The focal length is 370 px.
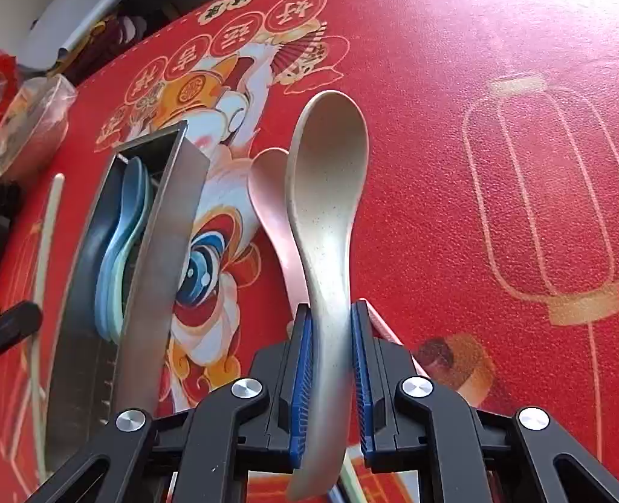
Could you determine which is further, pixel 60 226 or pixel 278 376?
pixel 60 226

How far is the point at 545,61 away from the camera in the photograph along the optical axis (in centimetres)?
18.6

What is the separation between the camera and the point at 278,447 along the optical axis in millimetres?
67

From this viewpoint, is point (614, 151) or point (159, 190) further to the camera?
point (159, 190)

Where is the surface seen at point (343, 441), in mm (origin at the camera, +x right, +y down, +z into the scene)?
(10, 60, 106)

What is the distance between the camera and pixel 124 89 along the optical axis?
0.437 metres

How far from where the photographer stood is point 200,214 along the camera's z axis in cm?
26.2

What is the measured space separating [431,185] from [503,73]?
0.097m

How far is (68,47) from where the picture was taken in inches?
23.17

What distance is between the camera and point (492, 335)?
0.497 ft

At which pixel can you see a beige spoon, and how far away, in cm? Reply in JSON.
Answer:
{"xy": [328, 184], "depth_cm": 12.6}

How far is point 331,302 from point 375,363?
0.030m

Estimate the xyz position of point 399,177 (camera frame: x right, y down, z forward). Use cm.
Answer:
(5.0, -4.1, 20.3)

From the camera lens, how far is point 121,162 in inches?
11.39

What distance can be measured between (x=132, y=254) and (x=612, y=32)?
1.322 ft

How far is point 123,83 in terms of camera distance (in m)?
0.448

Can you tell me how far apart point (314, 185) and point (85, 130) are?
1.580ft

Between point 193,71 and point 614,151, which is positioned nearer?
point 614,151
